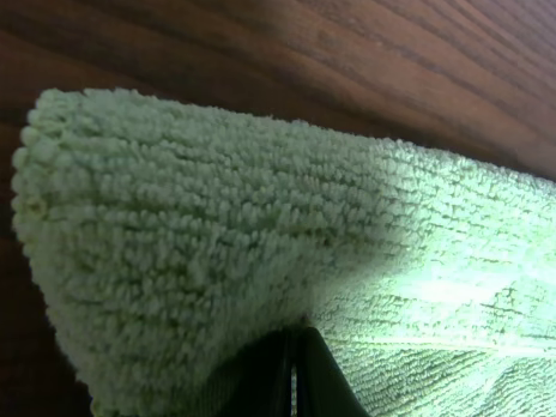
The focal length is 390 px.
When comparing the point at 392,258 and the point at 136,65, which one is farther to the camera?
the point at 392,258

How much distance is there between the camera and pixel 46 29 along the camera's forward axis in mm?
71

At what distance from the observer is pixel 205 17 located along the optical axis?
87 mm

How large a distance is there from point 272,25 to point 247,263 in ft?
0.20

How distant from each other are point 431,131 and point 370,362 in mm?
80

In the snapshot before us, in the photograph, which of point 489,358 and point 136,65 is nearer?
point 136,65

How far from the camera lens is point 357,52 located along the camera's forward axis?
0.373 feet

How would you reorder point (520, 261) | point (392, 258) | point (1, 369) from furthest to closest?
point (520, 261)
point (392, 258)
point (1, 369)

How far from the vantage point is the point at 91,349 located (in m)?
0.07

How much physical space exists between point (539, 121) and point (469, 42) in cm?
6.8

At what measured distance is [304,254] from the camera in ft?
0.29

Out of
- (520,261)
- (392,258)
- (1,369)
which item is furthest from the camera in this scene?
(520,261)

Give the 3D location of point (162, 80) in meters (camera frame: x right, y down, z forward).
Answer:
(-0.024, -0.027, 0.083)

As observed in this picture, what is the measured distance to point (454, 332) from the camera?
128 millimetres

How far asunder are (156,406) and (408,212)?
0.245 ft

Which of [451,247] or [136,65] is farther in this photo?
[451,247]

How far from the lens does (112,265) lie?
0.226 feet

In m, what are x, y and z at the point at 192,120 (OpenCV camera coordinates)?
(-0.017, -0.018, 0.079)

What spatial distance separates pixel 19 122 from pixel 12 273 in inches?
1.05

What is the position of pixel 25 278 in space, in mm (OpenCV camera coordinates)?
(-45, 13, 71)

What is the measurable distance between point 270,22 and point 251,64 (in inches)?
0.50

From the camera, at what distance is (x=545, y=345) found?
162mm

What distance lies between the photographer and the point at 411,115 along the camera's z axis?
0.13 meters
